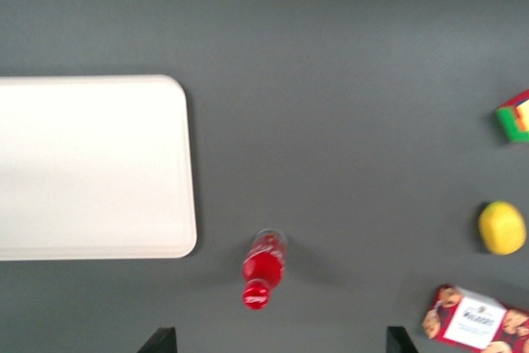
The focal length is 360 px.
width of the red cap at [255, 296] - 0.03 meters
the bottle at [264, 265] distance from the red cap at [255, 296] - 0.05 meters
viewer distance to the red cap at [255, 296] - 0.38 meters
